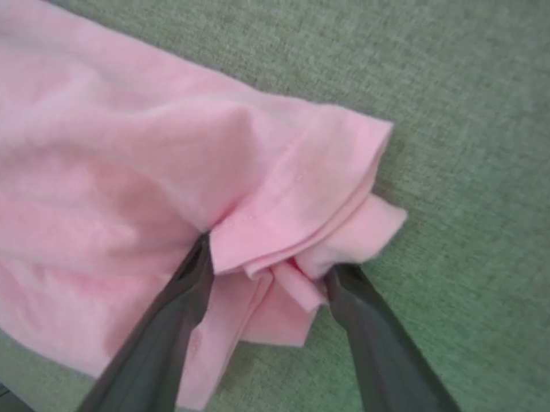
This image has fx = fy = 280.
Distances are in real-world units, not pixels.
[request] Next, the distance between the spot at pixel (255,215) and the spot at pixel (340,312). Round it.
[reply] 4 centimeters.
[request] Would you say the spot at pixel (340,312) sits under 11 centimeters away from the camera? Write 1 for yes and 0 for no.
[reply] 1
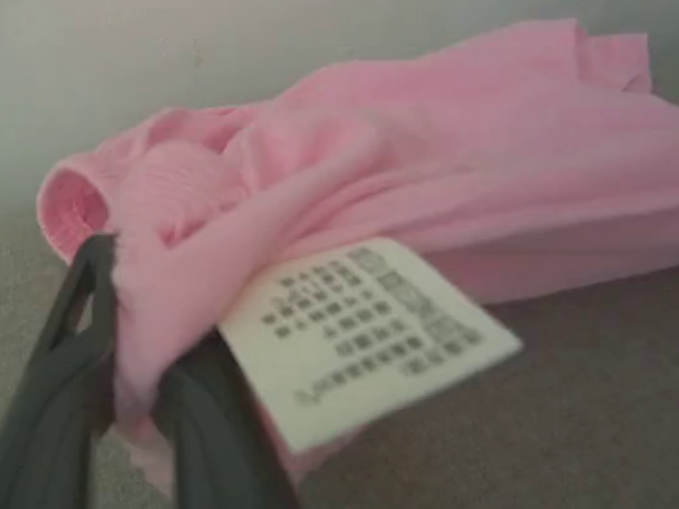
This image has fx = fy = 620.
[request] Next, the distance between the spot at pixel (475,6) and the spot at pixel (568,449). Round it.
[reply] 33 centimeters.
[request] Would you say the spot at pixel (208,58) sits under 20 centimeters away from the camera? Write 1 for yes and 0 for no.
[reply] 0
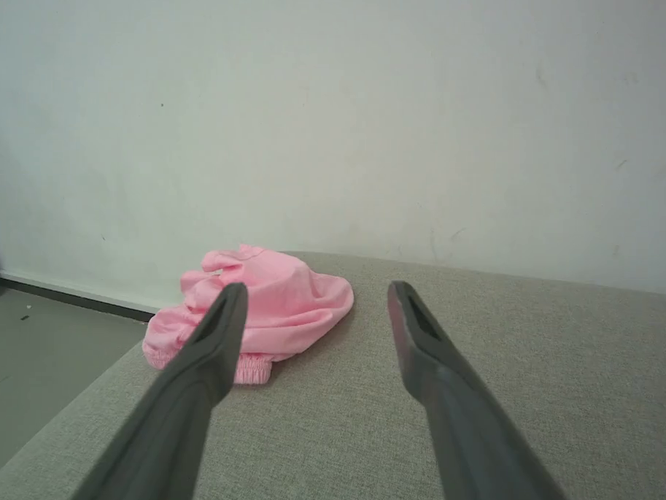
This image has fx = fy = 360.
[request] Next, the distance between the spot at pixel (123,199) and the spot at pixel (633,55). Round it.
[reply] 97 centimeters.
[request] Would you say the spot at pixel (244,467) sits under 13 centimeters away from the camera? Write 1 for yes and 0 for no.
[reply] 0
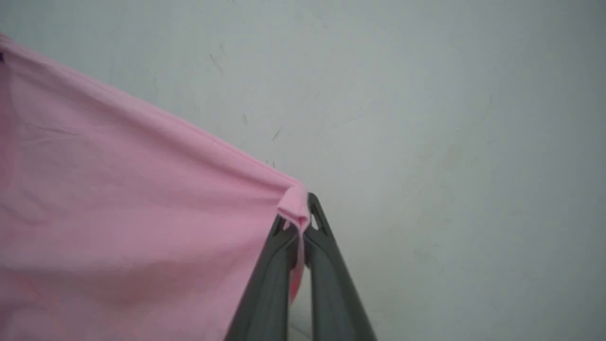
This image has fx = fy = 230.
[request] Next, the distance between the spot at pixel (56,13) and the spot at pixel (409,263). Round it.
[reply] 83 centimeters.
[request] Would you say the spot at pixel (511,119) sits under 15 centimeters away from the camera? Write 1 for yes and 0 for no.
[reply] 0
